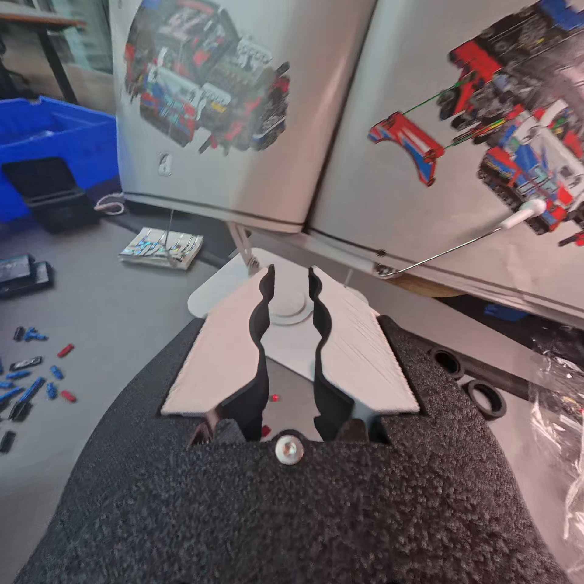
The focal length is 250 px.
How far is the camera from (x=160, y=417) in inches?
2.42

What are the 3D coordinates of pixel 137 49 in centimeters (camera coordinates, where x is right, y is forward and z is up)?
(-11.6, 18.5, 18.3)

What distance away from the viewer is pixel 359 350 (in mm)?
81

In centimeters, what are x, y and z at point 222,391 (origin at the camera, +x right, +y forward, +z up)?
(-1.9, 6.7, -2.7)

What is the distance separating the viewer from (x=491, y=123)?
134 mm

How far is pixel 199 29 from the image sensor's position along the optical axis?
6.15 inches

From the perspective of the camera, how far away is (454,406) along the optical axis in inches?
2.52

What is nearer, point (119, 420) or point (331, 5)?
point (119, 420)

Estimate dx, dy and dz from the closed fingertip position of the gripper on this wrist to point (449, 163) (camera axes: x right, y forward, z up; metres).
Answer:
(0.092, -0.010, 0.061)

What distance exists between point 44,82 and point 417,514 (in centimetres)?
547.0

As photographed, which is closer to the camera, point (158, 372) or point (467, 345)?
point (158, 372)

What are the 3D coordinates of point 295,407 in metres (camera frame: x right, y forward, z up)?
(0.003, 0.260, -0.123)

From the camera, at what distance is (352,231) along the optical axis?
0.17m

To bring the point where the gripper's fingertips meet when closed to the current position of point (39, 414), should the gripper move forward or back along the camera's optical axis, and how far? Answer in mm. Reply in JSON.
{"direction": "forward", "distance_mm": 76}

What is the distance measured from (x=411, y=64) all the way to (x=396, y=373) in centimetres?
16.3

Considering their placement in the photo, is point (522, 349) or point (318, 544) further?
point (522, 349)

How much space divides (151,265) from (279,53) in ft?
1.07

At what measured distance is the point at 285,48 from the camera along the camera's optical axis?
0.14 metres

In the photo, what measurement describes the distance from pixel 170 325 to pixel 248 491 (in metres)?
0.30

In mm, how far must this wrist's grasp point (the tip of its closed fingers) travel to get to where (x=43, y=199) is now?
458

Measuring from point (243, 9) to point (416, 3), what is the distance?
95 millimetres

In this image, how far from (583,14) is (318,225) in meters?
0.16

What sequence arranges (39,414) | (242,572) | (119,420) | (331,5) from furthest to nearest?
1. (39,414)
2. (331,5)
3. (119,420)
4. (242,572)

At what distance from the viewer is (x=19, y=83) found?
3.10 metres

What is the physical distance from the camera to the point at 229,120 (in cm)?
15.1

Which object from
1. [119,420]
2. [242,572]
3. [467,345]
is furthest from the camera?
[467,345]

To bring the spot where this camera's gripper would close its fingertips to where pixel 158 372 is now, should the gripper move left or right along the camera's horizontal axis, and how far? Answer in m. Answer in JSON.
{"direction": "left", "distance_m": 0.039}
